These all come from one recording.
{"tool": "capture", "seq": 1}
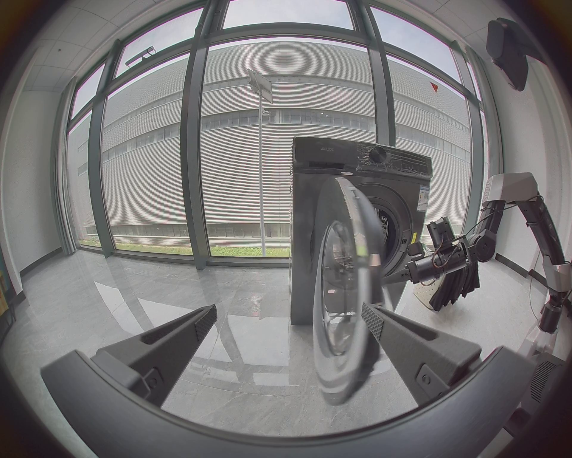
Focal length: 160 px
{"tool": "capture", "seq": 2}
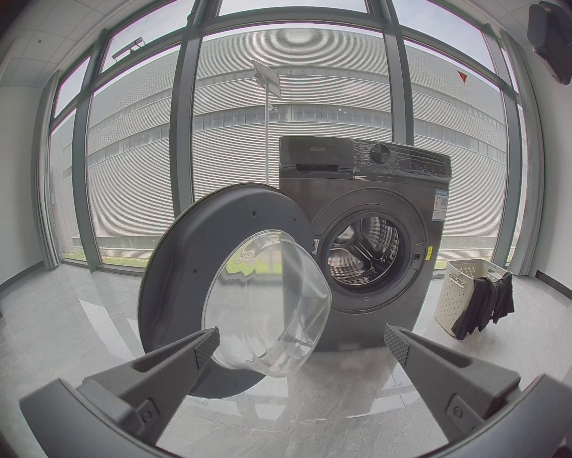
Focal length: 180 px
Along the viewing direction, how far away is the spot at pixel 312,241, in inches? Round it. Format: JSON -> {"value_in": 19}
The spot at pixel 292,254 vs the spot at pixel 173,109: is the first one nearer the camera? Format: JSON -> {"value": true}
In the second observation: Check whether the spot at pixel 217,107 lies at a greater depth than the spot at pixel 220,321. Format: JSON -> {"value": true}
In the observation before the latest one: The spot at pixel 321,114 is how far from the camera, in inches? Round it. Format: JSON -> {"value_in": 38}
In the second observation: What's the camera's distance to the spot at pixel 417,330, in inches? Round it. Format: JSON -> {"value_in": 27}
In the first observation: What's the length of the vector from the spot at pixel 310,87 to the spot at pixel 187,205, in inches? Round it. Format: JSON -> {"value_in": 50}
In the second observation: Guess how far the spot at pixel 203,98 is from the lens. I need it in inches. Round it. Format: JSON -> {"value_in": 41}
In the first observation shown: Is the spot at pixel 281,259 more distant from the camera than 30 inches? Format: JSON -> {"value": true}
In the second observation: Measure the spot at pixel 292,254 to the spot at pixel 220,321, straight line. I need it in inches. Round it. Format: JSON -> {"value_in": 7}
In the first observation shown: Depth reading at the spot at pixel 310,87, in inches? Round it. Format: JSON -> {"value_in": 35}
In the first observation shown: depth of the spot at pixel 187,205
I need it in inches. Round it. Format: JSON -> {"value_in": 40}
